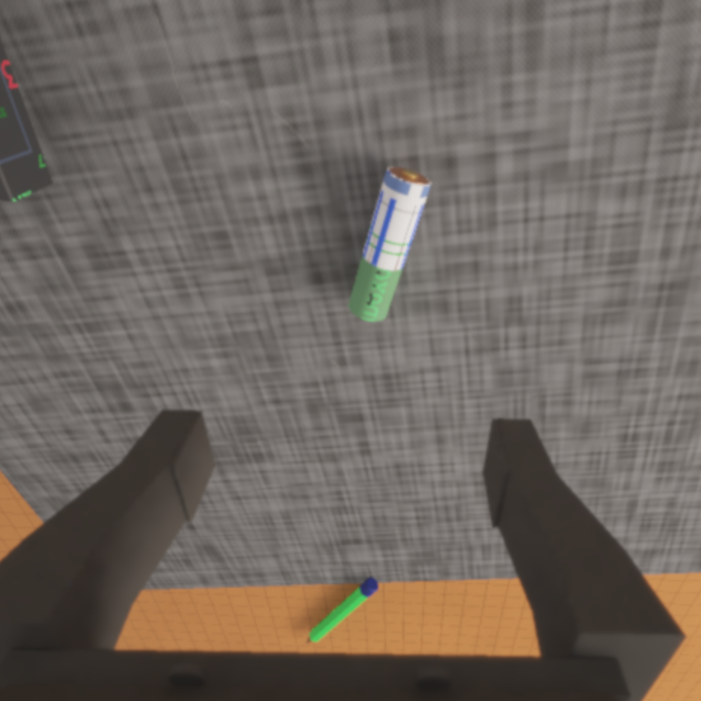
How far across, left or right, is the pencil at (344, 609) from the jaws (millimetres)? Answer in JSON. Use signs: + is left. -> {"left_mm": 32}
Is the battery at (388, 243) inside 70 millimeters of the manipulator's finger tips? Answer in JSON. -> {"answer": false}
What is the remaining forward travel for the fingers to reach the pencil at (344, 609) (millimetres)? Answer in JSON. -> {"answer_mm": 119}
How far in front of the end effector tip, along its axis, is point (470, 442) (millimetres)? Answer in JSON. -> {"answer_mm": 123}
